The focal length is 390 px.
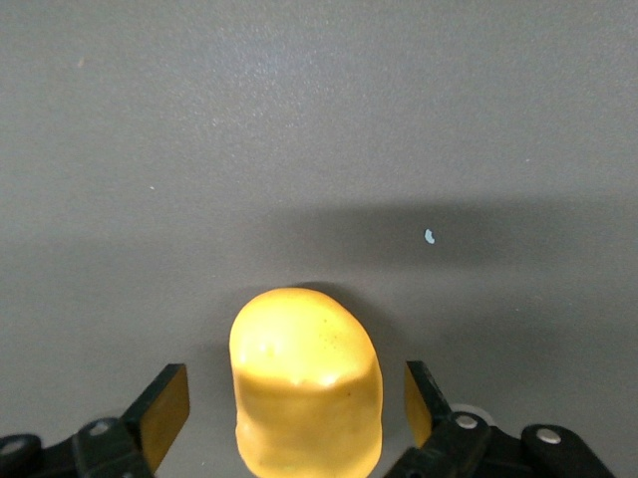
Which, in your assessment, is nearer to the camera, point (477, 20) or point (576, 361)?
point (477, 20)

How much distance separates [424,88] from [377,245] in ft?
0.23

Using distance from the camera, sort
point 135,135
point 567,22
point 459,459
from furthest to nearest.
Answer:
point 135,135
point 567,22
point 459,459

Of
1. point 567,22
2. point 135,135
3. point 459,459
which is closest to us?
point 459,459

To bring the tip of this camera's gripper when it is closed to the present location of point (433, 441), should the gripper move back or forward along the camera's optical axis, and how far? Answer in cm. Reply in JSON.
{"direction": "back", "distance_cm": 6.8}

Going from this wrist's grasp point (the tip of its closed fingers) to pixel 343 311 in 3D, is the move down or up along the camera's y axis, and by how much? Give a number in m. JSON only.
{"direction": "up", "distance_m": 0.034}

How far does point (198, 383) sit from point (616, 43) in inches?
9.54

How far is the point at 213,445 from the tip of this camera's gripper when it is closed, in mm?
81

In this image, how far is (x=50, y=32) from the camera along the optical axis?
0.17 m

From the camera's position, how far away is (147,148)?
0.18 metres

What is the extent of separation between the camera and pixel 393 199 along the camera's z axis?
0.567 ft

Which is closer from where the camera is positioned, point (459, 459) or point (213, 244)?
point (459, 459)

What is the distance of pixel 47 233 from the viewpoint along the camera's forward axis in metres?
0.19

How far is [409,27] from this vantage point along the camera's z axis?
158mm

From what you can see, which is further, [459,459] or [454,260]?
[454,260]

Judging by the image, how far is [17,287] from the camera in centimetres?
19.8

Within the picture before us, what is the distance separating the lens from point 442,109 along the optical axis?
16.3 centimetres

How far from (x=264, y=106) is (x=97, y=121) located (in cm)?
7.9

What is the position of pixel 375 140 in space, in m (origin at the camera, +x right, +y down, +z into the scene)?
(0.023, -0.045, 0.168)

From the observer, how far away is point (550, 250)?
17.1 centimetres

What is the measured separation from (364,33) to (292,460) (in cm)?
17.5

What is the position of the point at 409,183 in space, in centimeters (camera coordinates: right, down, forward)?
(3.8, -2.6, 17.1)

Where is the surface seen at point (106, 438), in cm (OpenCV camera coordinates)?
(-5.7, 5.2, 10.1)

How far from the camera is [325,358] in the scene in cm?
14.7

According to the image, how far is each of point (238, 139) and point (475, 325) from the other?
0.14m

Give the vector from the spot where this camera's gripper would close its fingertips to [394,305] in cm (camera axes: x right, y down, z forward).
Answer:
(4.5, -3.3, 1.9)

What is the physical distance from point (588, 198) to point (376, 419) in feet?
0.43
